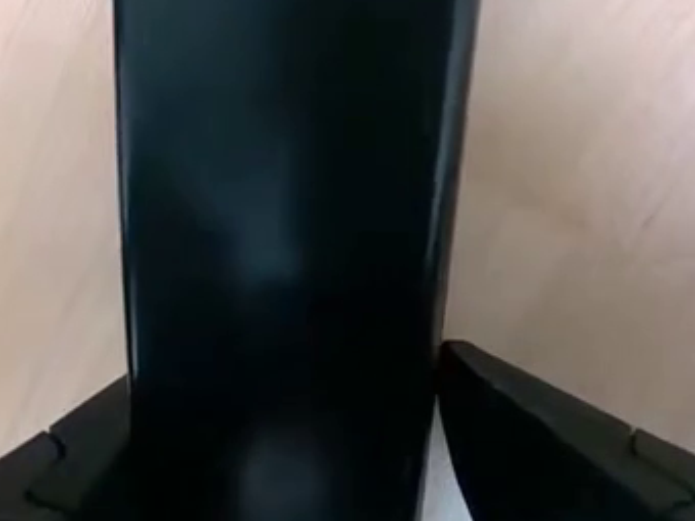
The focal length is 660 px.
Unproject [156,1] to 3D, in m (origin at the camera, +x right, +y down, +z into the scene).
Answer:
(-0.019, -0.026, 0.064)

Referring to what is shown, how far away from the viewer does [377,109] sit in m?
0.07

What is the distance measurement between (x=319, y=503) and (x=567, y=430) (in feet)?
0.10

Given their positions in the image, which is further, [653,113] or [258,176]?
[653,113]

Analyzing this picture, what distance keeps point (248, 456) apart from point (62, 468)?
23mm

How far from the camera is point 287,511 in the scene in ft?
0.26

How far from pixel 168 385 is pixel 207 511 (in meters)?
0.02

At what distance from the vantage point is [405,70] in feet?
0.22

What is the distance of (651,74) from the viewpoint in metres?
0.11

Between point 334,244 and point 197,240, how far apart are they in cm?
1.5

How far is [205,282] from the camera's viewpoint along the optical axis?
7.1 cm

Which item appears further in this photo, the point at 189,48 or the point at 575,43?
the point at 575,43

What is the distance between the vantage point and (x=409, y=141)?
2.68 inches

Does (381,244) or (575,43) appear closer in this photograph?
(381,244)

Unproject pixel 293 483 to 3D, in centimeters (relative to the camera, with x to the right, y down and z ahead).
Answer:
(-0.7, 2.6, 7.8)

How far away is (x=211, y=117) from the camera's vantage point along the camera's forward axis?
6.7cm

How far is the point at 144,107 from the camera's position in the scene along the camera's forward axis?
0.217ft

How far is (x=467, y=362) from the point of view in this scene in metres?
0.10

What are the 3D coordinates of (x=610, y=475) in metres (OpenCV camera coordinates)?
(0.025, 0.021, 0.068)
